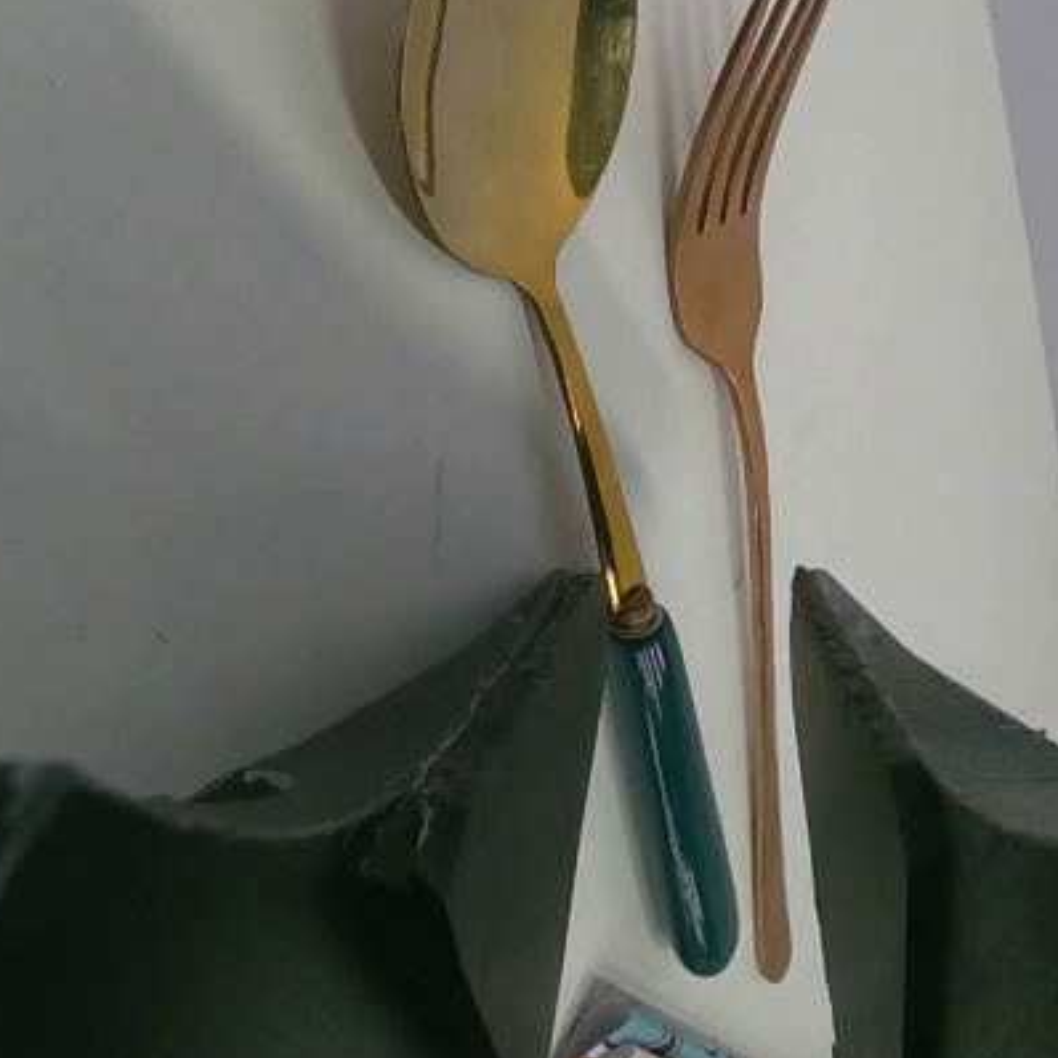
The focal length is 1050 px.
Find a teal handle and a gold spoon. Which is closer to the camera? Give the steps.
Teal handle: pixel (649, 679), depth ≈ 16.0 cm
Gold spoon: pixel (519, 25), depth ≈ 10.6 cm
Comparison: 10.6 < 16.0
Closer: gold spoon
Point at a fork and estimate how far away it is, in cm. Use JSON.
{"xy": [716, 293], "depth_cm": 16.4}
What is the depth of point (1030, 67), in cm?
27.8
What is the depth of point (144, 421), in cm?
9.5
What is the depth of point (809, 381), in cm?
20.0
